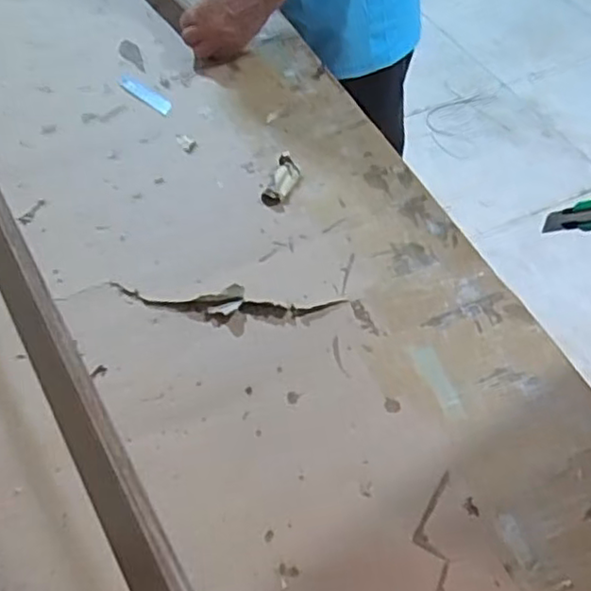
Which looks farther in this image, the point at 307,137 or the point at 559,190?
the point at 559,190

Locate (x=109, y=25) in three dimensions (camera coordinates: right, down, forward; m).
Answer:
(-0.241, -0.351, 0.823)

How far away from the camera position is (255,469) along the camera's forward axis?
0.465 meters

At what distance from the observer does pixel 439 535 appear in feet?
1.417

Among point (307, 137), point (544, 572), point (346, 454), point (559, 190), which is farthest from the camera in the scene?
point (559, 190)

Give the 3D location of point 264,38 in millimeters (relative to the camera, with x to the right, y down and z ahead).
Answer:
(-37, -310, 769)

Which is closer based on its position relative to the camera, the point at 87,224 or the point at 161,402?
the point at 161,402

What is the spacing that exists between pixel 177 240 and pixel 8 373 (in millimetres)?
177

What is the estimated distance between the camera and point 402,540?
433 millimetres

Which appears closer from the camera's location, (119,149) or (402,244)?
(402,244)

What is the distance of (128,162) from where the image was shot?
66.6cm

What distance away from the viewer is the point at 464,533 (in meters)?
0.432

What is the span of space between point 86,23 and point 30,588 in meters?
0.676

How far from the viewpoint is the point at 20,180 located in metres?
0.649

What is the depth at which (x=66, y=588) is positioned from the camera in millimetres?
429

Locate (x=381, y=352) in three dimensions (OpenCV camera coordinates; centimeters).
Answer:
(6.6, 4.2, 51.4)

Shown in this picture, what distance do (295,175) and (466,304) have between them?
0.685ft

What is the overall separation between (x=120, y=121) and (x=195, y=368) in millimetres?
339

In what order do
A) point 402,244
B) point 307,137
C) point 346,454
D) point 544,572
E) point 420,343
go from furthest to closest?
point 307,137 > point 402,244 > point 420,343 > point 346,454 > point 544,572

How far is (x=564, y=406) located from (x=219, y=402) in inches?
9.63

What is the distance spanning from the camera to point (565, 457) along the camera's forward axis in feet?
1.490

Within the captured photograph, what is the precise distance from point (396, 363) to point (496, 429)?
8.2 cm

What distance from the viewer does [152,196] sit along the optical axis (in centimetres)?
63.5
